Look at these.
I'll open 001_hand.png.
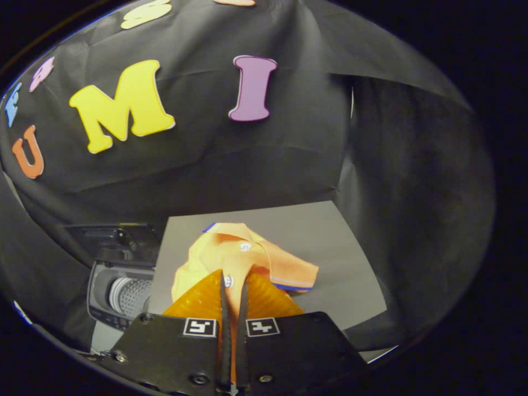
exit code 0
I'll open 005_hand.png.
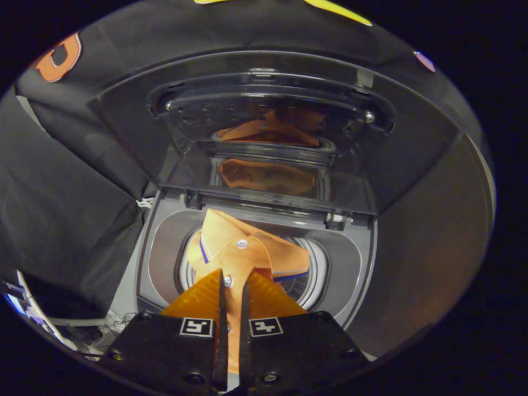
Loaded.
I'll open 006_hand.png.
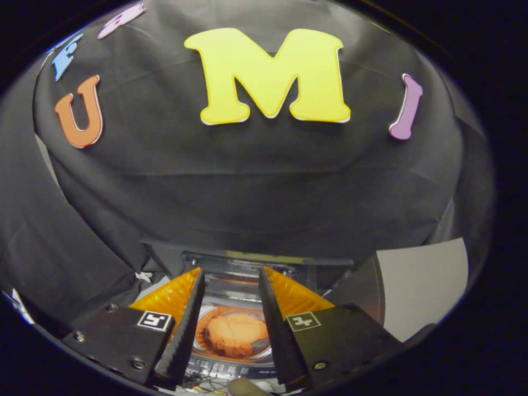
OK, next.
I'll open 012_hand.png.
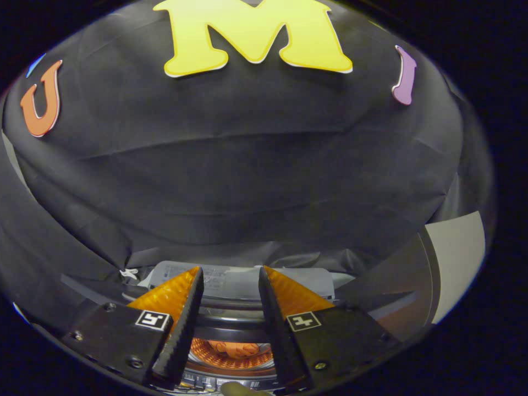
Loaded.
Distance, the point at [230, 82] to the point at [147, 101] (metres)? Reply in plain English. Best guess: 0.15 metres.
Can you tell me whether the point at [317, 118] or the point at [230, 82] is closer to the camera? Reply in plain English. The point at [230, 82] is in front.
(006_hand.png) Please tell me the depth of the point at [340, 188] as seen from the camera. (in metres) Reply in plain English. The depth is 0.54 metres.
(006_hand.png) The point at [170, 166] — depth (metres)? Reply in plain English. The point at [170, 166] sits about 0.48 metres away.
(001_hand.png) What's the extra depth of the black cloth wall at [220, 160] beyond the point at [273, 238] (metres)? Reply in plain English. About 0.32 metres.
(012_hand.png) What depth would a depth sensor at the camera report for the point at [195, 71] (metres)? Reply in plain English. Somewhere near 0.19 metres.
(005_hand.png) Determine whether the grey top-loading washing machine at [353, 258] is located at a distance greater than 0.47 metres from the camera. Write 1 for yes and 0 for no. 0
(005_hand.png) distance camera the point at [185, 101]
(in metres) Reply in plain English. Somewhere near 0.11 metres.
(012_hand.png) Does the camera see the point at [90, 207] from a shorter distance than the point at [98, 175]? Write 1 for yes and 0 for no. 0
